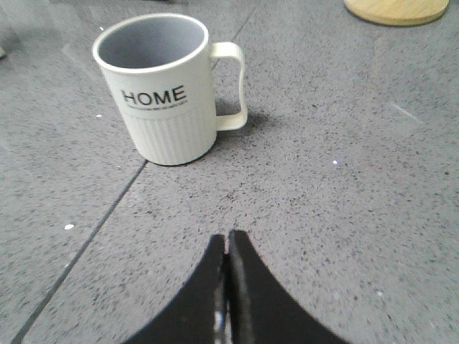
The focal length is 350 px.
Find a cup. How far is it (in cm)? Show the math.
Pixel: (153, 57)
Edge pixels: (149, 14), (210, 146)
Size in pixels = √((210 - 149)² + (146 - 14)²) = 145 px
Real size ≈ 11.4 cm
Distance = focal length · real size / size in pixels = 350 · 11.4 / 145 = 27.5 cm
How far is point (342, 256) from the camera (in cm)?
23.6
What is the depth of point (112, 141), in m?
0.331
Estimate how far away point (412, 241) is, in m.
0.239
